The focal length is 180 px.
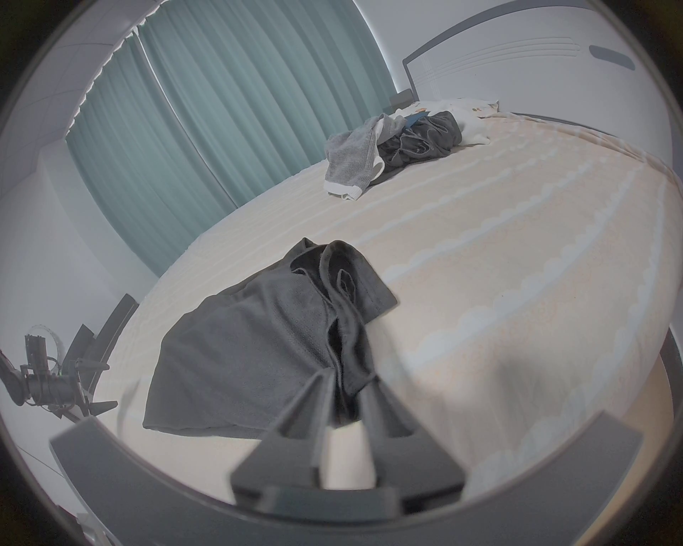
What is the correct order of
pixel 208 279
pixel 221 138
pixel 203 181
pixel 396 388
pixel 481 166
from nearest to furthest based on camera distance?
pixel 396 388 → pixel 481 166 → pixel 208 279 → pixel 221 138 → pixel 203 181

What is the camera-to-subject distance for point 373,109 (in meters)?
1.226

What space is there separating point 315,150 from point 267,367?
166.1cm

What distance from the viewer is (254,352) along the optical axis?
0.447 feet

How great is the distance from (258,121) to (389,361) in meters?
1.773

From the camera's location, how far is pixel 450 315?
0.363ft

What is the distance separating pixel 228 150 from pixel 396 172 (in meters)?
1.610

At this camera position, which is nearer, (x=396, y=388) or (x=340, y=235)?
(x=396, y=388)

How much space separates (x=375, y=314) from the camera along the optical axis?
13.4 centimetres

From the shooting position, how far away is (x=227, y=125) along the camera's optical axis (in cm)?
109.3

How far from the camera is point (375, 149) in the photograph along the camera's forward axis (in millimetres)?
308

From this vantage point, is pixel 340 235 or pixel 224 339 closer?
pixel 224 339

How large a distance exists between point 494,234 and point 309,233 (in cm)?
25.3

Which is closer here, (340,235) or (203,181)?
(340,235)

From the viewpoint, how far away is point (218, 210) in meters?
1.530

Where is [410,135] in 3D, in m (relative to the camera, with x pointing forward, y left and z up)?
(0.329, -0.152, 0.302)

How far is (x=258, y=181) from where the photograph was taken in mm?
1443

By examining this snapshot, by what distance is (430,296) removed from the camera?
0.420 ft

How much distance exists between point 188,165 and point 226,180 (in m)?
0.412

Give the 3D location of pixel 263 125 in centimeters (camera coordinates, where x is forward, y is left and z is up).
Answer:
(116.2, 61.9, 118.7)

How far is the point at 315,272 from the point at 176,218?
220.8 cm

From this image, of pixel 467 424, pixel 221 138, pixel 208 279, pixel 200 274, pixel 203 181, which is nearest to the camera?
pixel 467 424

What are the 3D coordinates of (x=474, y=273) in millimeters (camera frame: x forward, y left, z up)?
(124, -103, 0)
